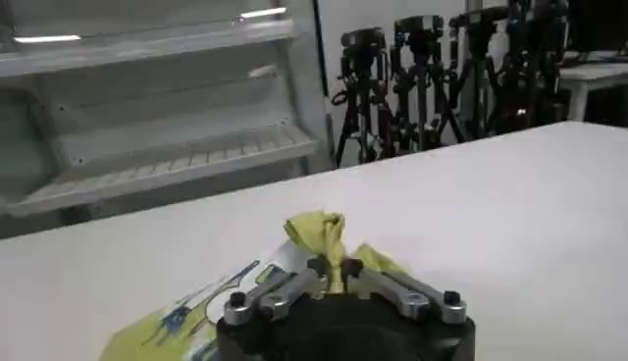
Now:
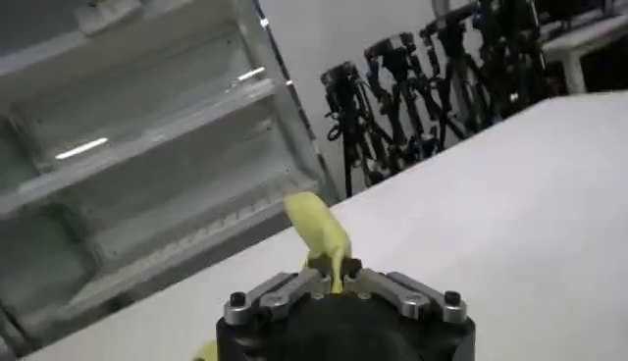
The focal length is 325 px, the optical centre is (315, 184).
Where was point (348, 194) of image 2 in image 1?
[338, 163]
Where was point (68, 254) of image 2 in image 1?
[28, 149]
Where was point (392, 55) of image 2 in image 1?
[418, 36]
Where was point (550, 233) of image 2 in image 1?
[583, 244]
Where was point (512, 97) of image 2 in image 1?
[520, 111]
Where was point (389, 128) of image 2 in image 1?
[396, 108]
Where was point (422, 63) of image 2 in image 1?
[443, 52]
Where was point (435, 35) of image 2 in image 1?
[463, 29]
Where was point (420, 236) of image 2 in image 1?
[442, 218]
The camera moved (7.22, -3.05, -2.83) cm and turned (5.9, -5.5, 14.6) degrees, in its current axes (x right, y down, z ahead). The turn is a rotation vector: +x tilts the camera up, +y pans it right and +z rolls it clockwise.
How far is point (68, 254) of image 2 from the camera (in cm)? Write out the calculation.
Same point in image 1: (28, 149)
Lens distortion: small
With the camera's turn undone = (28, 149) rotated by (-5.9, 5.5, -14.6) degrees = (82, 248)
Disparity in x = 82 - 68 = 14 px
Pixels from centre = 82 - 315 = -233 px
Depth = (focal length * move right - pixels from centre * move ahead) / disparity = (325 * 7.22 - (-233) * (-2.83)) / 14 = (2346.5 - 659.39) / 14 = 1687.11 / 14 = 120.5 cm
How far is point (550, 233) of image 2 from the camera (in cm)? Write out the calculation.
Same point in image 1: (583, 244)
Lens distortion: small
With the camera's turn undone = (583, 244) rotated by (-5.9, 5.5, -14.6) degrees = (656, 204)
Disparity in x = 656 - 550 = 106 px
Pixels from centre = 656 - 315 = 341 px
Depth = (focal length * move right - pixels from centre * move ahead) / disparity = (325 * 7.22 - 341 * (-2.83)) / 106 = (2346.5 - (-965.03)) / 106 = 3311.53 / 106 = 31.2 cm
